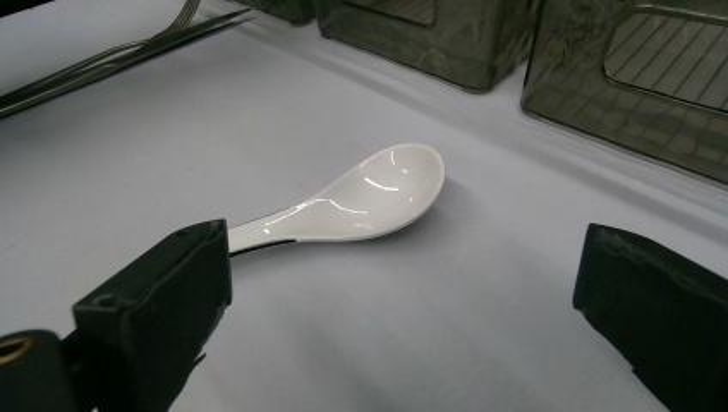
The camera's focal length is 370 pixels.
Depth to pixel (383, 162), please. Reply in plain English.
Somewhere near 16.3 cm.

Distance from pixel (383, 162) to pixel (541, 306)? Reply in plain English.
8.3 cm or so.

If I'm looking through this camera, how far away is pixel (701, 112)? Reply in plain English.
14.4 cm.

